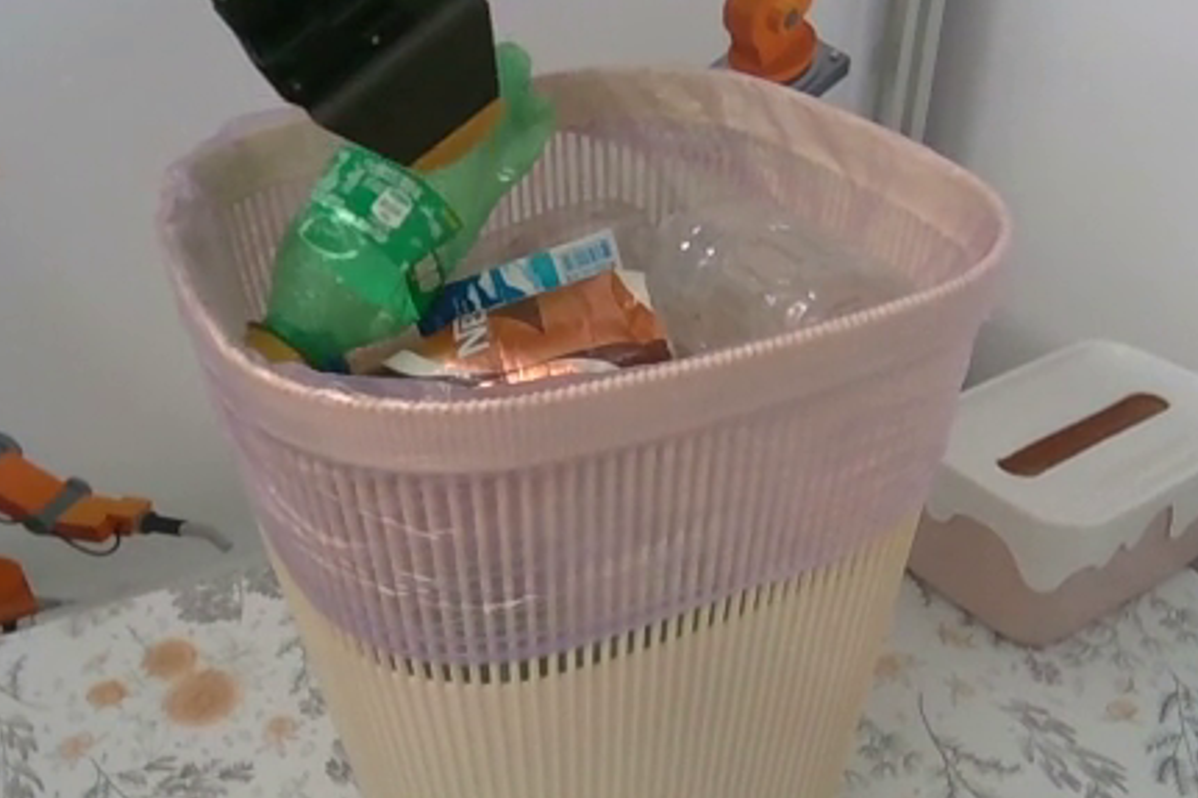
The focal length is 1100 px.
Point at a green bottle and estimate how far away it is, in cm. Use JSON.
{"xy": [382, 232], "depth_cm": 37.9}
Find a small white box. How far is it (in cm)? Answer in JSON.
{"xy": [1099, 462], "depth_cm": 58.5}
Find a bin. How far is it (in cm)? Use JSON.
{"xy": [593, 607], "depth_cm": 30.9}
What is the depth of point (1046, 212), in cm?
73.8
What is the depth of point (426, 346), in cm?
40.3
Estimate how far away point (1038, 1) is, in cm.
70.0
